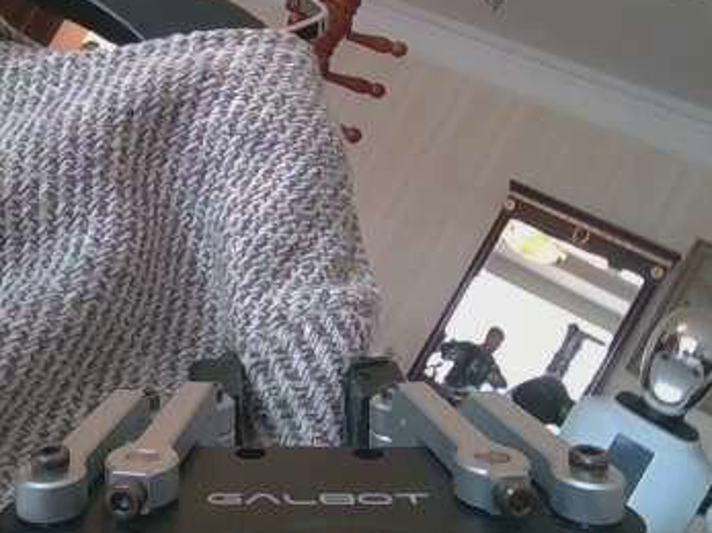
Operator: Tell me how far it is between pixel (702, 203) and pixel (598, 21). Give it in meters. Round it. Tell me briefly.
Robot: Straight-line distance, pixel (702, 203) to pixel (598, 21): 0.9 metres.
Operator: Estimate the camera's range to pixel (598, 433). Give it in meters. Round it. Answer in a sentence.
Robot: From where the picture was taken, pixel (598, 433) is about 1.7 metres away.
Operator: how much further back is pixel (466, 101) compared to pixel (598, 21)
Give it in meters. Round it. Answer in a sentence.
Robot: Measured from the camera, pixel (466, 101) sits behind pixel (598, 21) by 0.7 metres.
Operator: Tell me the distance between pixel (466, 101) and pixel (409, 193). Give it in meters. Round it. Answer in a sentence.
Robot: The segment joining pixel (466, 101) and pixel (409, 193) has a length of 0.5 metres.
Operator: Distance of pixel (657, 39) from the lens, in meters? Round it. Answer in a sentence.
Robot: The range from the camera to pixel (657, 39) is 3.1 metres.
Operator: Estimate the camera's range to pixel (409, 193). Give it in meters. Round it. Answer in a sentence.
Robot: The range from the camera to pixel (409, 193) is 3.9 metres.
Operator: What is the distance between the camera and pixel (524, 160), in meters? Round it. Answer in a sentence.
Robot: Pixel (524, 160) lies at roughly 3.8 metres from the camera.
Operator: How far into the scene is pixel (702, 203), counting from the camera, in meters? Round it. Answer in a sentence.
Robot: From the lens, pixel (702, 203) is about 3.5 metres away.
